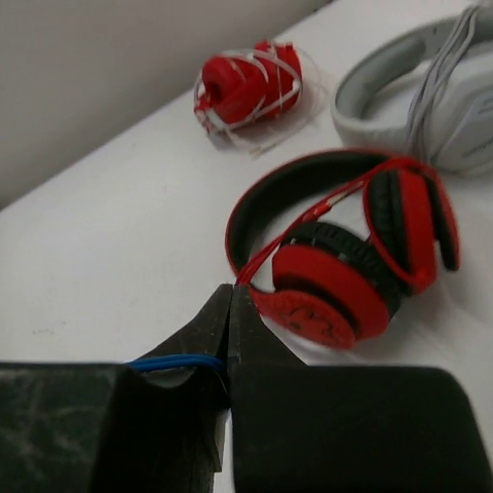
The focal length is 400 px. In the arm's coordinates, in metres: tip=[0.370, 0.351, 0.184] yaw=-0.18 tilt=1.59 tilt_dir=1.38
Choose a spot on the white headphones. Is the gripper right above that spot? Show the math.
White headphones: pixel (476, 118)
Where the gripper would land: (319, 427)
Gap right in the image ≈ 0.150 m
Gap up in the image ≈ 0.174 m
Image right, in the arm's axes = (cos(yaw), sin(yaw)) = (cos(-0.18), sin(-0.18)) = (0.984, -0.179)
Image up, in the arm's axes = (-sin(yaw), cos(yaw)) = (0.179, 0.984)
Move = gap right × image right + gap up × image up = 0.150 × (0.984, -0.179) + 0.174 × (0.179, 0.984) = (0.179, 0.144) m
Goal = tip + move = (0.370, 0.351) + (0.179, 0.144) = (0.549, 0.495) m
Distance to move = √(0.179² + 0.144²) = 0.230 m
Lined up (within 0.02 m)? 0.230 ≥ 0.02, so no
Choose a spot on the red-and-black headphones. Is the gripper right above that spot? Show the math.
Red-and-black headphones: pixel (340, 282)
Where the gripper would land: (319, 427)
Gap right in the image ≈ 0.035 m
Gap up in the image ≈ 0.054 m
Image right, in the arm's axes = (cos(yaw), sin(yaw)) = (cos(-0.18), sin(-0.18)) = (0.984, -0.179)
Image up, in the arm's axes = (-sin(yaw), cos(yaw)) = (0.179, 0.984)
Move = gap right × image right + gap up × image up = 0.035 × (0.984, -0.179) + 0.054 × (0.179, 0.984) = (0.044, 0.047) m
Goal = tip + move = (0.370, 0.351) + (0.044, 0.047) = (0.414, 0.398) m
Distance to move = √(0.044² + 0.047²) = 0.064 m
Lined up (within 0.02 m)? 0.064 ≥ 0.02, so no
